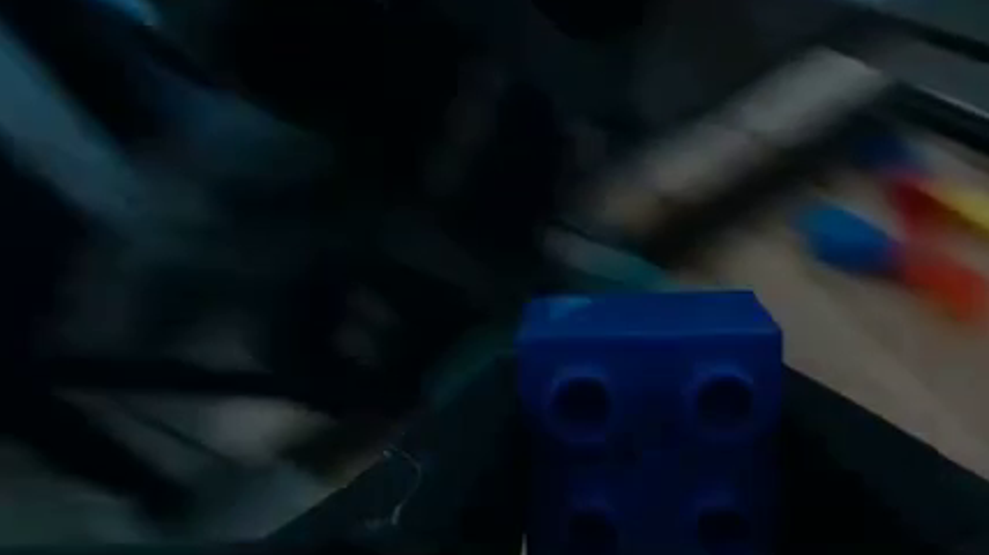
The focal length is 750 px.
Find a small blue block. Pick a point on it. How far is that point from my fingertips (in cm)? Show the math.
Where the fingertips would meet: at (646, 388), depth: about 10.9 cm
Small blue block: at (853, 246), depth: about 54.3 cm
Forward = object depth - fingertip depth = 54.3 - 10.9 = 43.4 cm
Right of the fingertips: about 19.2 cm
Down from the fingertips: about -2.9 cm
Distance = sqrt(forward^2 + right^2 + down^2) = sqrt(43.4^2 + 19.2^2 + (-2.9)^2) = 47.5 cm
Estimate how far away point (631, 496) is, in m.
0.090
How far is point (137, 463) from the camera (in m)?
0.589
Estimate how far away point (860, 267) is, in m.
0.549
